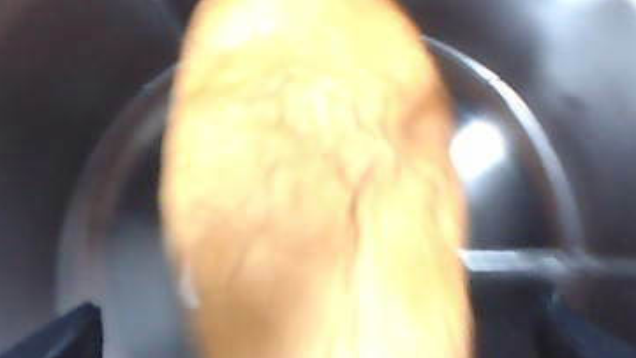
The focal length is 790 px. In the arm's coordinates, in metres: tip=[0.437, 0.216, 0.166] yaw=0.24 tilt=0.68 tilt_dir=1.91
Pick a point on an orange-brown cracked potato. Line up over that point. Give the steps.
Orange-brown cracked potato: pixel (319, 228)
Going straight down, the gripper lands at: (323, 327)
Error right in the picture ~ 0.000 m
Error up in the picture ~ 0.016 m
Picture right, in the arm's axes = (cos(yaw), sin(yaw)) = (cos(0.24), sin(0.24)) = (0.971, 0.238)
Picture up, in the arm's axes = (-sin(yaw), cos(yaw)) = (-0.238, 0.971)
Move = error right * picture right + error up * picture up = 0.000 * (0.971, 0.238) + 0.016 * (-0.238, 0.971) = (-0.004, 0.016) m
New position = tip + move = (0.437, 0.216) + (-0.004, 0.016) = (0.433, 0.232) m
Distance to move = sqrt((-0.004)**2 + 0.016**2) = 0.016 m
Lined up already (within 0.02 m)? 0.016 < 0.02, so yes
